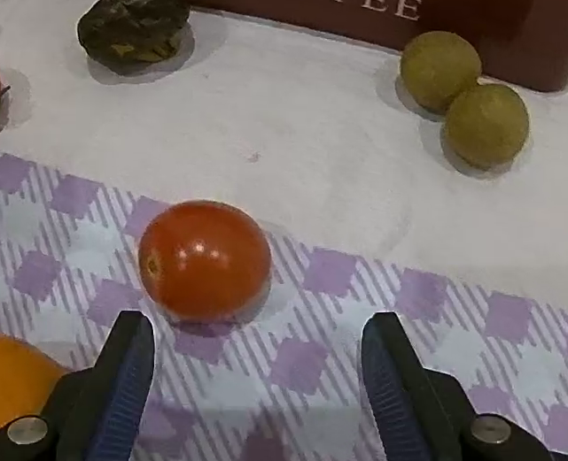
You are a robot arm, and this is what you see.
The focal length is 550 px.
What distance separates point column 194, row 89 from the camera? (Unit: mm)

approximately 169 mm

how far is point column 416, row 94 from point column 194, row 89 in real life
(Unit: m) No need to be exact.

approximately 0.07 m

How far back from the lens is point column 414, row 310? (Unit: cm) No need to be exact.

approximately 14 cm

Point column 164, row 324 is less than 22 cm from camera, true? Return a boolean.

true

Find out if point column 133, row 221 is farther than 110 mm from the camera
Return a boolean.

true

